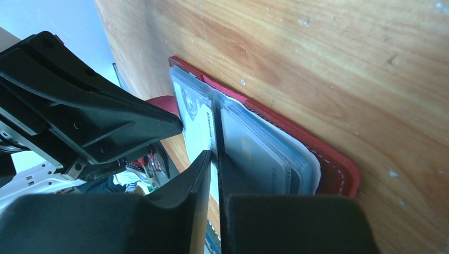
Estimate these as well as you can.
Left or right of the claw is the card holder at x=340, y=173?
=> right
